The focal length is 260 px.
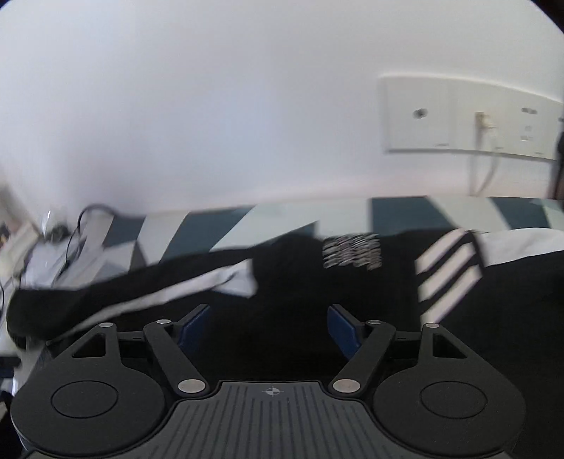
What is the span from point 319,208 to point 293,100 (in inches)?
5.35

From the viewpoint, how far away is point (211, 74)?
0.246m

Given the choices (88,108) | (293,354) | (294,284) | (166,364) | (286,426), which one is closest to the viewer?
(286,426)

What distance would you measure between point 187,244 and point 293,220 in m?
0.143

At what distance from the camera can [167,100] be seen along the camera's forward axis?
27.4 centimetres

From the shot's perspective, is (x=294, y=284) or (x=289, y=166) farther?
(x=289, y=166)

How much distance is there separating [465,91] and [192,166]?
355mm

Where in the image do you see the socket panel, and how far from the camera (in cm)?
(458, 117), 21.2 cm

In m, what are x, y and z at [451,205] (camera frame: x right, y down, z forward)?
(0.230, -0.050, 0.271)

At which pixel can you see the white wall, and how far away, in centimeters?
(212, 106), 27.5 centimeters

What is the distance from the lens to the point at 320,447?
0.122ft

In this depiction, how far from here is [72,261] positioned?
41.0cm

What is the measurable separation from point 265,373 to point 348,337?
120mm

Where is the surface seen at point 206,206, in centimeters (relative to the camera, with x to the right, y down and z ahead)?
(-9.0, -5.8, 38.1)

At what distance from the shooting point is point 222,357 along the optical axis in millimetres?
211

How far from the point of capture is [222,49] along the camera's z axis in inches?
8.85

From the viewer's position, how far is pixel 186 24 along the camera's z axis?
0.203m

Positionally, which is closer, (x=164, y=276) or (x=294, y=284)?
(x=294, y=284)

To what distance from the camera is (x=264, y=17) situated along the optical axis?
0.193m
